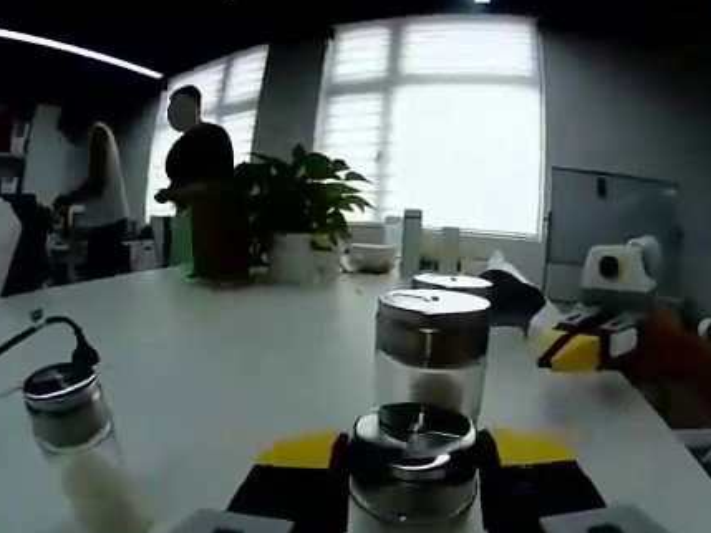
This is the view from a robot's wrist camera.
Input: Is the spot at pixel column 335, row 212 nearer the camera than the spot at pixel column 617, row 442, or is it the reverse?
Output: the spot at pixel column 617, row 442
Input: Can you tell me whether the spot at pixel column 145, row 434 or the spot at pixel column 270, row 108 is closer to the camera?
Output: the spot at pixel column 145, row 434
Input: What is the distance between the camera and the spot at pixel column 400, row 171?
Output: 2484 mm
Input: camera to the spot at pixel column 473, row 17 distance pls
Output: 2141 mm
Input: Tell me if the spot at pixel column 299, row 356 is beyond 500 mm from the camera. Answer yes or no.
Output: no
Input: Could you work out the distance between the spot at pixel column 270, row 108 and the spot at pixel column 145, row 434?
Output: 3105 mm
Input: What's the 3D distance the spot at pixel column 473, row 17 to the spot at pixel column 617, row 442?
Output: 2967 mm
